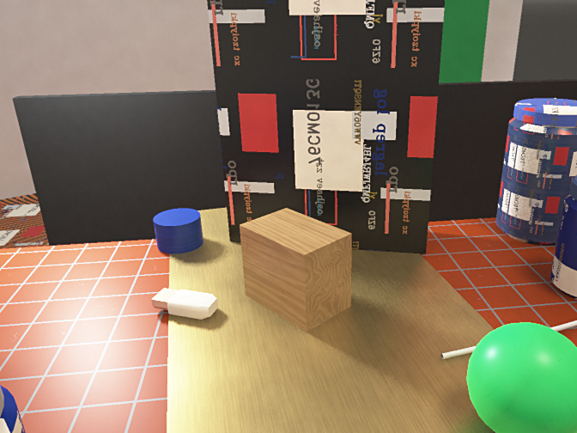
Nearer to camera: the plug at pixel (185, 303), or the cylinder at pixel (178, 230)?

plug

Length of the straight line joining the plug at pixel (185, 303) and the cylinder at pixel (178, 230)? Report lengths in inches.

4.7

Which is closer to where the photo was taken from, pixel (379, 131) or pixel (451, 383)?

pixel (451, 383)

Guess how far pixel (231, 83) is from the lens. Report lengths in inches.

18.6

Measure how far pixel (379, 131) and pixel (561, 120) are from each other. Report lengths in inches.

6.8

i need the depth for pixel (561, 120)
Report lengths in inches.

17.8

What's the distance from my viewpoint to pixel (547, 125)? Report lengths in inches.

18.1

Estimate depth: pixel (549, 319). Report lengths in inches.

15.3

